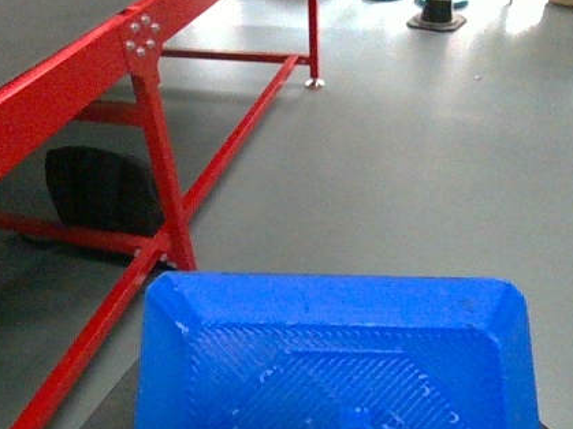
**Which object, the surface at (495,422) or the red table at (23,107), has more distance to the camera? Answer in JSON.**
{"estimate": "red table at (23,107)"}

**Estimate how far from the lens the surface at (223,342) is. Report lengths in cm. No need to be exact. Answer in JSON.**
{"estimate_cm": 6}

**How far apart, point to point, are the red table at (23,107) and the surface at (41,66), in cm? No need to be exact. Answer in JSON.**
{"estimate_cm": 9}

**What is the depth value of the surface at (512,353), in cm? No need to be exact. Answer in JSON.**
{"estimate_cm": 6}

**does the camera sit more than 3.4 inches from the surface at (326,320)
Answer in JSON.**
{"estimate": false}

